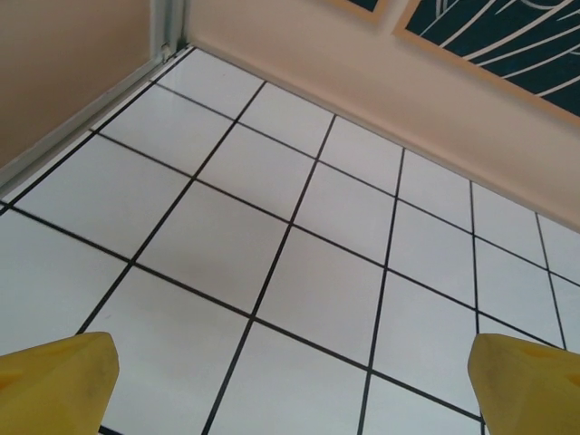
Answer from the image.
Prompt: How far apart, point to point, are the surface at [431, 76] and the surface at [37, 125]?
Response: 42.9 cm.

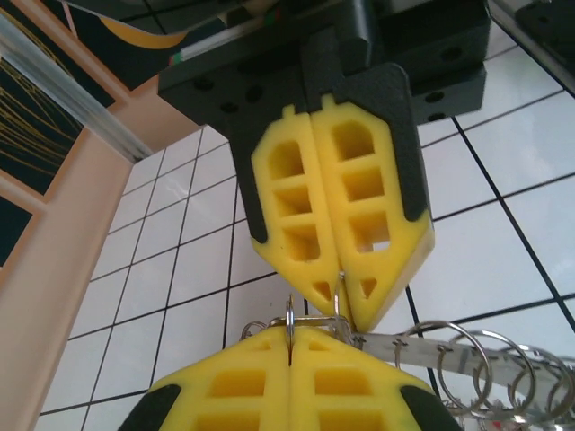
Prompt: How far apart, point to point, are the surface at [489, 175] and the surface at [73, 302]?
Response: 62.1 cm.

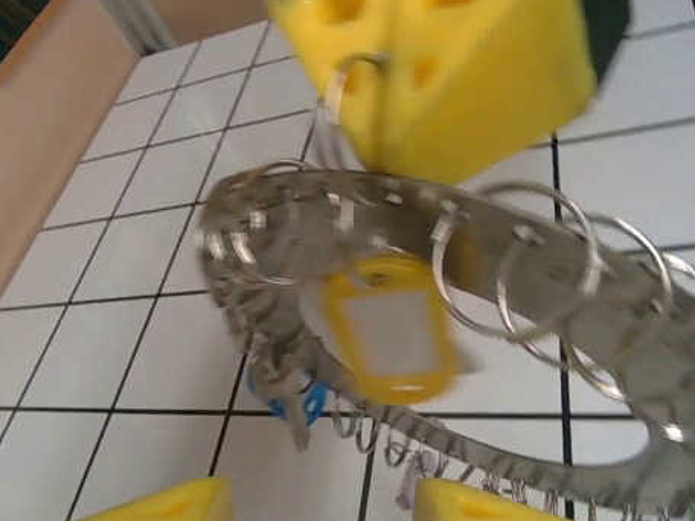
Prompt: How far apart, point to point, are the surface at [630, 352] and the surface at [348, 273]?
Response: 4.6 cm.

